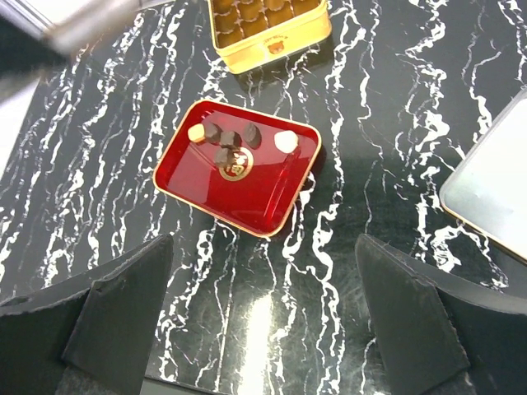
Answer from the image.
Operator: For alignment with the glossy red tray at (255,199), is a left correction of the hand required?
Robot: Yes.
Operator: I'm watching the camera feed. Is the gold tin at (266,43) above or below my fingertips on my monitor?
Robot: Above.
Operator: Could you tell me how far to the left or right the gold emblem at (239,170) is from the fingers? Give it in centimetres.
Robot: Left 3.8 centimetres.
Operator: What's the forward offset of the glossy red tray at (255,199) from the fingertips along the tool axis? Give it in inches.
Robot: 8.5 inches.
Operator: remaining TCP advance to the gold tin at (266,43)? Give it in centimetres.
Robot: 42.7 centimetres.
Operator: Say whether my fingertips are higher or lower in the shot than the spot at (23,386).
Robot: Higher.
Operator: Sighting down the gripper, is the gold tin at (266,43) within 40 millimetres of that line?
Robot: No.
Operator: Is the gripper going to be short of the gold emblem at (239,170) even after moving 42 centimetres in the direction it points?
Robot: No.
